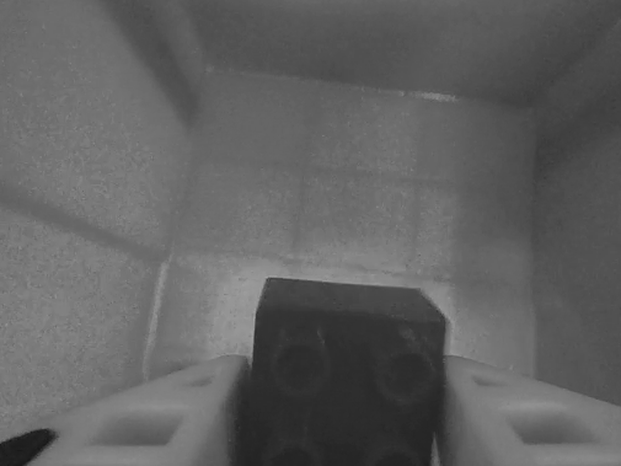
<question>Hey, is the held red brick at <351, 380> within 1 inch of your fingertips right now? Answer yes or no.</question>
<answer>yes</answer>
